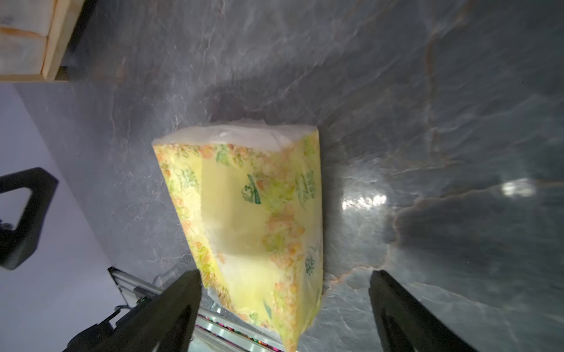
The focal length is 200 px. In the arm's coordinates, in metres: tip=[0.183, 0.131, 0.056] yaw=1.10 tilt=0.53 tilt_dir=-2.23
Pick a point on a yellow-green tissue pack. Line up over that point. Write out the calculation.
Yellow-green tissue pack: at (241, 172)
Spot straight below the gripper: (293, 284)
Gap right in the image ≈ -0.025 m
Gap up in the image ≈ 0.050 m
Image right, in the arm's axes = (cos(yaw), sin(yaw)) = (cos(1.10), sin(1.10)) = (0.454, 0.891)
Image up, in the arm's axes = (-sin(yaw), cos(yaw)) = (-0.891, 0.454)
Move = gap right × image right + gap up × image up = -0.025 × (0.454, 0.891) + 0.050 × (-0.891, 0.454) = (-0.056, 0.000) m
Target = tip + move = (0.183, 0.131) + (-0.056, 0.000) = (0.127, 0.131) m
Distance to move = √((-0.056)² + 0.000²) = 0.056 m
Lined up already (within 0.02 m)? 0.056 ≥ 0.02, so no
